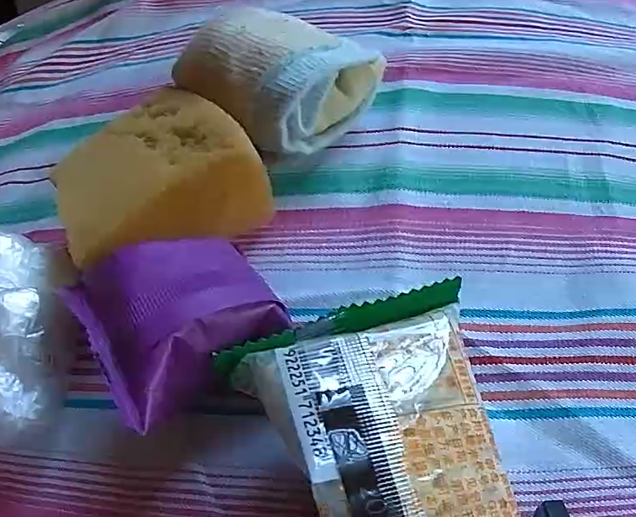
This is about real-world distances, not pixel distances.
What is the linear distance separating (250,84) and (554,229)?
0.111 meters

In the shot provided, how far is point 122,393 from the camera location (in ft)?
0.349

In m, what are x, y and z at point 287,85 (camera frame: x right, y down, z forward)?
(-0.012, -0.056, 0.161)

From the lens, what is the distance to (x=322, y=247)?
0.546 ft

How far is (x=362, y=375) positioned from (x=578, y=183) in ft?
0.378

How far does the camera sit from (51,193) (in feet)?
0.690

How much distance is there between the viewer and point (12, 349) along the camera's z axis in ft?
0.437

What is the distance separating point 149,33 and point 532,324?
0.868 ft

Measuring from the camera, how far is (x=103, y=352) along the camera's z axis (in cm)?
11.4

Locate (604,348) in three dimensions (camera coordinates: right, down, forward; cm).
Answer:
(8.1, 2.3, 12.9)

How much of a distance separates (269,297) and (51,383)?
0.254 ft

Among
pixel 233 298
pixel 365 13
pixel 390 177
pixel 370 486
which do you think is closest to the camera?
pixel 370 486

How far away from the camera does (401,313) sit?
0.383 feet

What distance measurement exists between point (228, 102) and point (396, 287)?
85 millimetres

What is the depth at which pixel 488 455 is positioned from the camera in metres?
0.096

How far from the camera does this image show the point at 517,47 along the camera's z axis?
0.701 feet

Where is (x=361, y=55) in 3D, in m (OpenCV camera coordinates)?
(0.012, -0.074, 0.176)

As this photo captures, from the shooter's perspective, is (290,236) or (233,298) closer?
(233,298)

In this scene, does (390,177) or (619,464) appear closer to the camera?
(619,464)

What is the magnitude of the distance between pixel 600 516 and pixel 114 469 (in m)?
0.136

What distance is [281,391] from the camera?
104mm

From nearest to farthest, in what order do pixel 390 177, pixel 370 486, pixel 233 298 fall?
pixel 370 486, pixel 233 298, pixel 390 177

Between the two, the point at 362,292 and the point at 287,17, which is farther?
the point at 287,17
